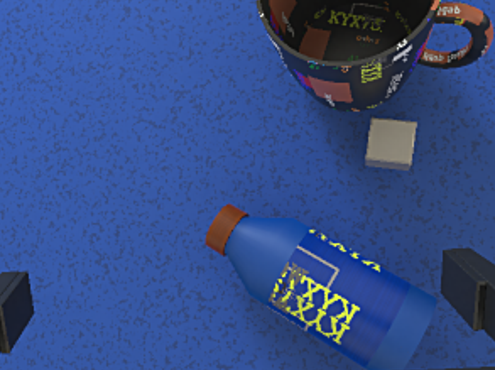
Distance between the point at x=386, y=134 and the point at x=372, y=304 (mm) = 100
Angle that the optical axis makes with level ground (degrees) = 75
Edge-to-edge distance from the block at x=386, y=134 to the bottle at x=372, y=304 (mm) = 51
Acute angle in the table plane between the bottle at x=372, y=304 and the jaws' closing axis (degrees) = 34
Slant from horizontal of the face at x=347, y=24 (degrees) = 0
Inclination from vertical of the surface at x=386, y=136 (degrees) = 90
